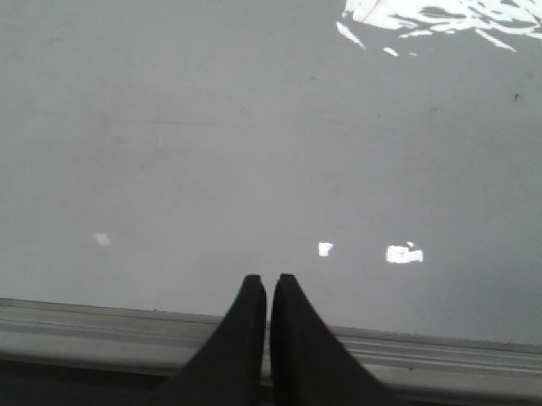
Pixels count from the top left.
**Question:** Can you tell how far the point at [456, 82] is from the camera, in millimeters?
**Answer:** 165 mm from the camera.

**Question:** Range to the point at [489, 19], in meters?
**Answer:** It's about 0.166 m away.

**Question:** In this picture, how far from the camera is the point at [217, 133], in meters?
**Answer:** Maybe 0.169 m.

